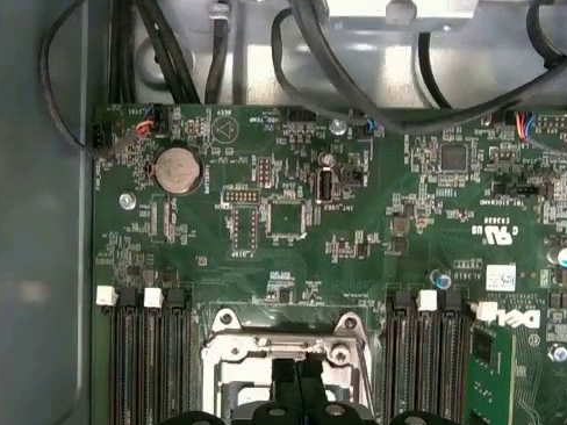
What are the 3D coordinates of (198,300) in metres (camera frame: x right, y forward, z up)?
(-0.039, 0.209, -0.040)

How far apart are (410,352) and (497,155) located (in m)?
0.096

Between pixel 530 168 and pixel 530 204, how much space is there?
16 mm

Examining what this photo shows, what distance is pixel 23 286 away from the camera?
0.160 metres

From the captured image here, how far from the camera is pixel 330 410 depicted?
4.54 inches

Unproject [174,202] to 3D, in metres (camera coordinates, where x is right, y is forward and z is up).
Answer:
(-0.049, 0.208, 0.005)

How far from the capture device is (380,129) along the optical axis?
8.09 inches

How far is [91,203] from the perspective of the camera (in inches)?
8.21

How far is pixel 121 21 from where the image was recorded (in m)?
0.217

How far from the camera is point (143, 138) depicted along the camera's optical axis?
0.678 feet

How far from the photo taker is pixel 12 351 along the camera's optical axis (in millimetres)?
154

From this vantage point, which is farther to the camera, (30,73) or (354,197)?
(354,197)

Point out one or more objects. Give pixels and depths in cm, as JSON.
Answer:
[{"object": "round coin battery", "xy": [177, 165], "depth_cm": 20.1}]

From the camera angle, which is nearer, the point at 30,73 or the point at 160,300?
the point at 30,73

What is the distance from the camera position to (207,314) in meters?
0.209

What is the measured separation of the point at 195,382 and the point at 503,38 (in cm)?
21.5

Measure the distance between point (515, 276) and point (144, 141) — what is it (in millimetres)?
177

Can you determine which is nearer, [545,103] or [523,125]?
[523,125]
